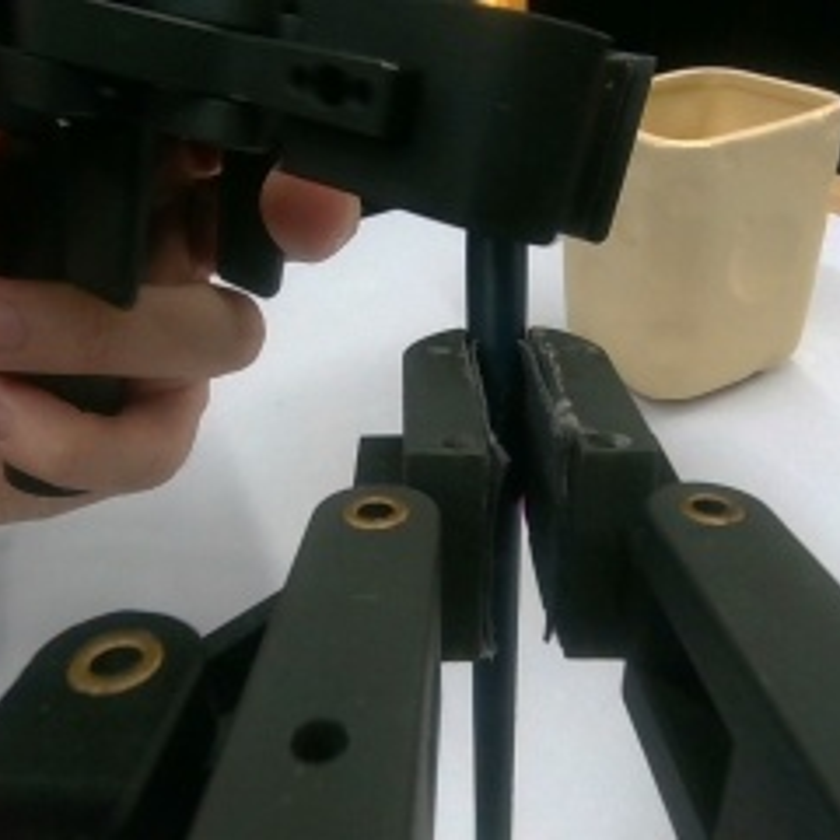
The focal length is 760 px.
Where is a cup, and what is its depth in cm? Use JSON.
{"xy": [687, 288], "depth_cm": 27.9}
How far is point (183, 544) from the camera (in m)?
0.281
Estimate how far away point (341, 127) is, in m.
0.092
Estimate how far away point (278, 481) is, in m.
0.305
